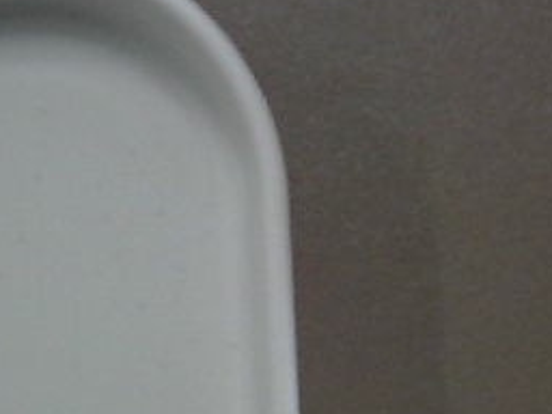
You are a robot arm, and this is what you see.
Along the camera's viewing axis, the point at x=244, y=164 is 0.14 m out.
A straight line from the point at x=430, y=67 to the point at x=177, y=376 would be 0.06 m long.
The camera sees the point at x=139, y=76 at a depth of 0.14 m.
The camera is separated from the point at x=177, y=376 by 0.14 m.
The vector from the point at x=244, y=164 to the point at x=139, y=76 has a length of 0.02 m.
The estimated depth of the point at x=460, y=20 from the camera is 0.14 m.
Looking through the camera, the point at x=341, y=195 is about 0.14 m away.
